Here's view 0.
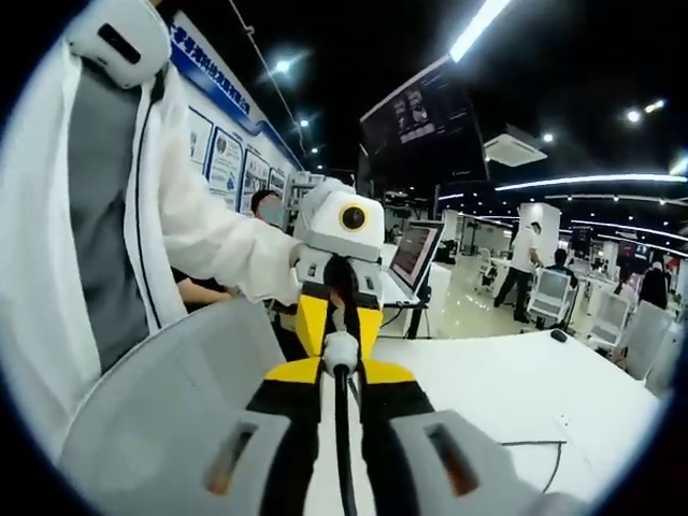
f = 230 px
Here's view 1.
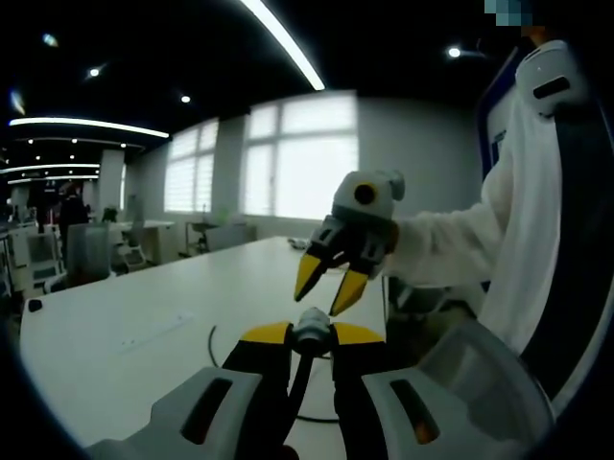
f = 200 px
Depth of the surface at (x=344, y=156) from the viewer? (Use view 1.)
Approx. 2.41 m.
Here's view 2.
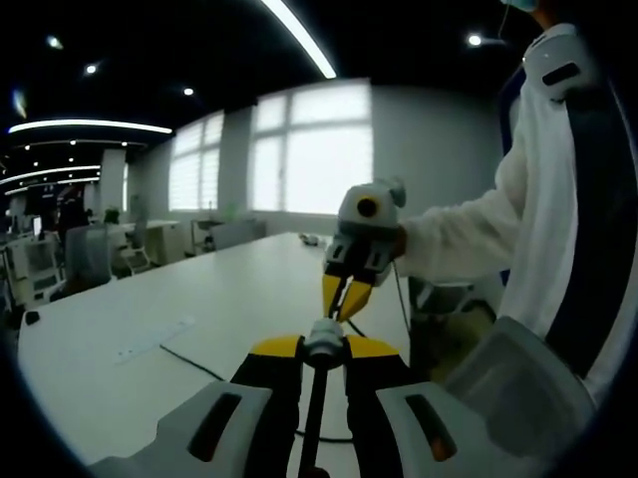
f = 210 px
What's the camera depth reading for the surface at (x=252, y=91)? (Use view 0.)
Approx. 2.05 m.
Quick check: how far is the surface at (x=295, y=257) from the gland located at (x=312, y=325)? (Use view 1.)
Approx. 1.33 m.
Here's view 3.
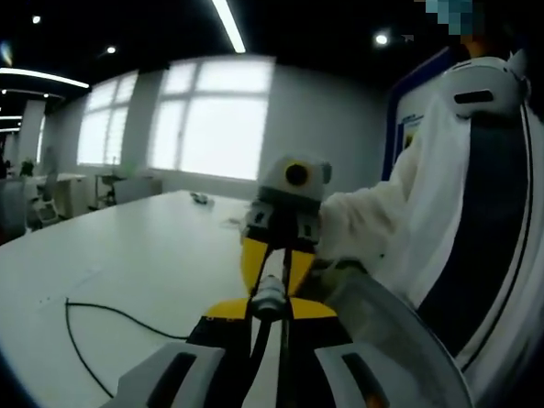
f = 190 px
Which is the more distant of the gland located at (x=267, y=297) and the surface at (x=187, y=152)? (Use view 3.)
The surface at (x=187, y=152).
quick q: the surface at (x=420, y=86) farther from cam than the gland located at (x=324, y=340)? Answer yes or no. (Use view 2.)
Yes.
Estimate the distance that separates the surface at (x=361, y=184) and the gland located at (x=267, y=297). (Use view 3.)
Approx. 2.63 m.
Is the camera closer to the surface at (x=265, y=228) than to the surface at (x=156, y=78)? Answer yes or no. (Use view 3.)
Yes.
